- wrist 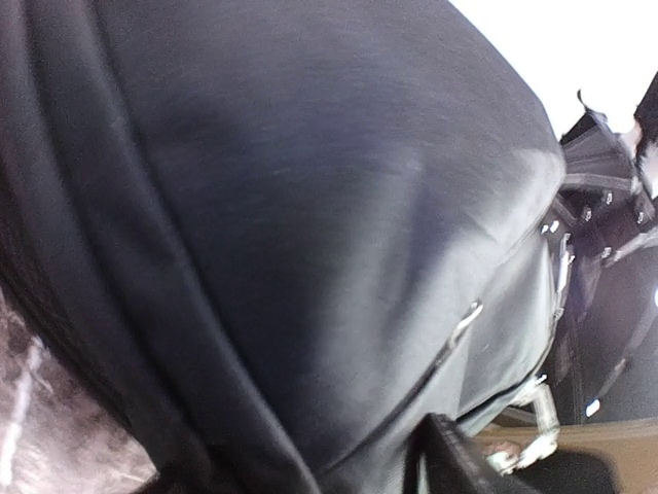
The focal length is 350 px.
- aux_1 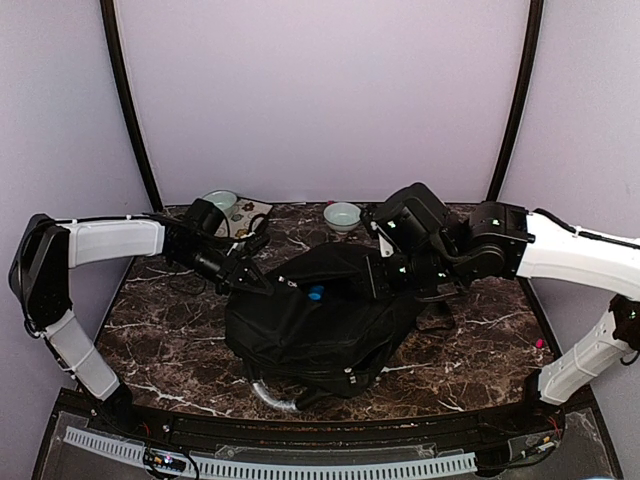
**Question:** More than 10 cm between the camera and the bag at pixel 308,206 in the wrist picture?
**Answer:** No.

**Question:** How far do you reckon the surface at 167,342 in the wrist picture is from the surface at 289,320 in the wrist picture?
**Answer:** About 2.8 cm.

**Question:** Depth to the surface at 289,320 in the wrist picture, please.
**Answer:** About 7.5 cm.

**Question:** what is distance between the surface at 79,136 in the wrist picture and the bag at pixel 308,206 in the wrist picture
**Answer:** About 6.4 cm.

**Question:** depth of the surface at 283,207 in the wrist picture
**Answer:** About 8.1 cm.

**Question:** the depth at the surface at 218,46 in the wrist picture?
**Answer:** About 8.5 cm.

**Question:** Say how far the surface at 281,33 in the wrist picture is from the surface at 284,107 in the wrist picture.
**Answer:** About 2.7 cm.

